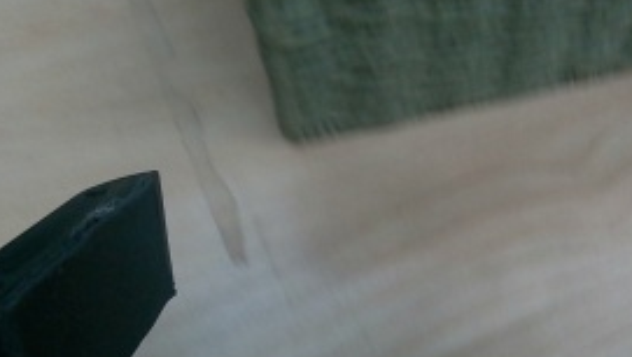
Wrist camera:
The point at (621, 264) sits 6.1 inches from the camera.
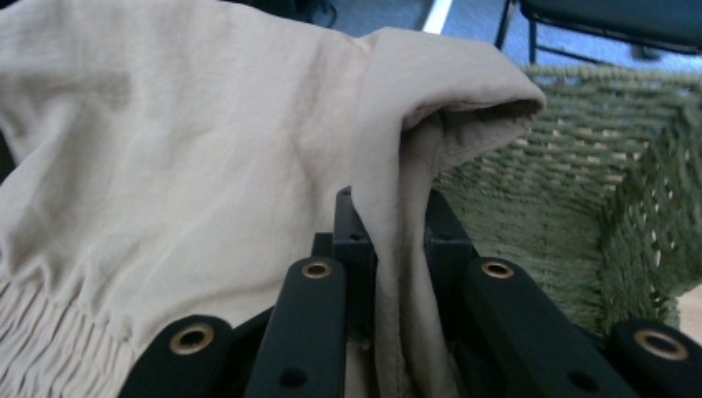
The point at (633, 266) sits 7.2 inches from the camera.
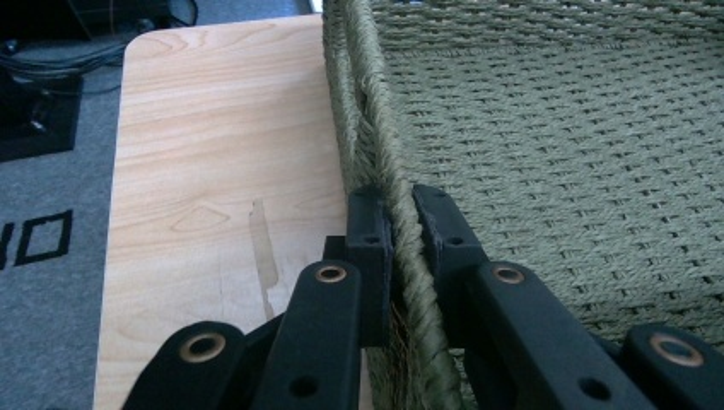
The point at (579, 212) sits 8.7 inches from the camera.
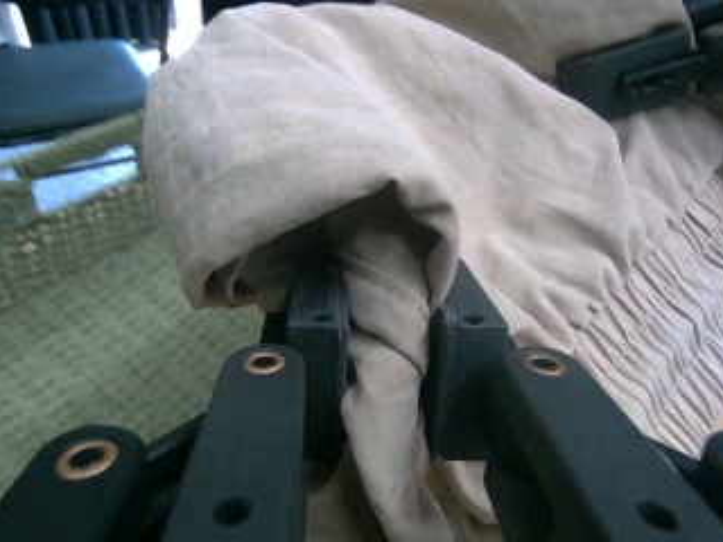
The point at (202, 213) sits 3.3 inches from the camera.
